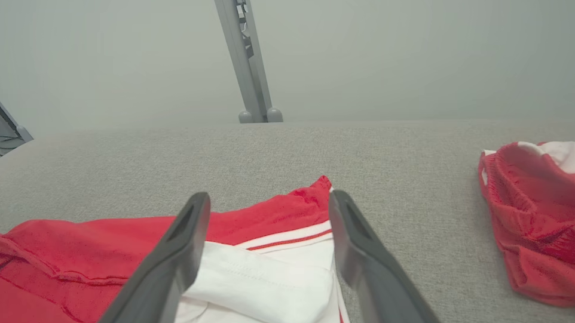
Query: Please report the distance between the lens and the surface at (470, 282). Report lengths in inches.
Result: 8.1 in from the camera.
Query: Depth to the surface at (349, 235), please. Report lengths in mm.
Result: Somewhere near 85 mm.
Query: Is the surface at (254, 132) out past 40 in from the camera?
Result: no
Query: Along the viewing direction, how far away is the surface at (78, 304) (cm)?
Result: About 23.3 cm.
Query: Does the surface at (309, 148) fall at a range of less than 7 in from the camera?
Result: no
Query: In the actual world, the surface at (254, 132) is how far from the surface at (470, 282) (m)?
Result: Around 0.297 m.
